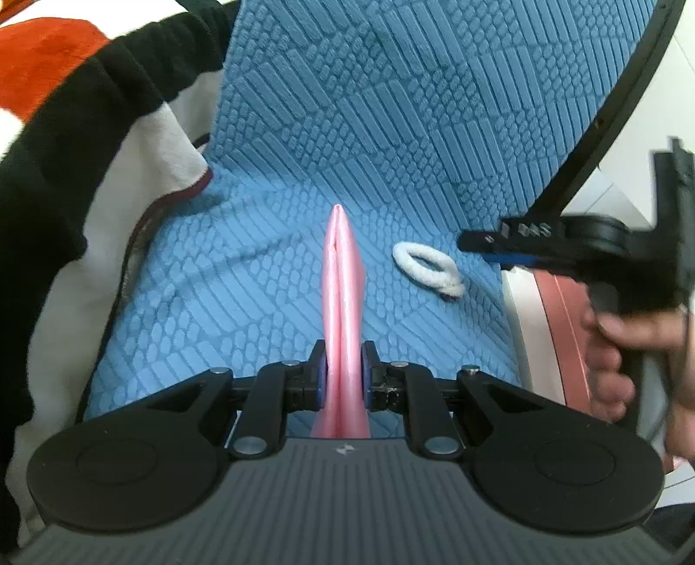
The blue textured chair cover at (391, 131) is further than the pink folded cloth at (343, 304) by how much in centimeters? about 14.4 cm
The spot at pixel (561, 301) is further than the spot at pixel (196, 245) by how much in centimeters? about 12.9 cm
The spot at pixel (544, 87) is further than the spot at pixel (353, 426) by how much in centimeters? about 12.4 cm
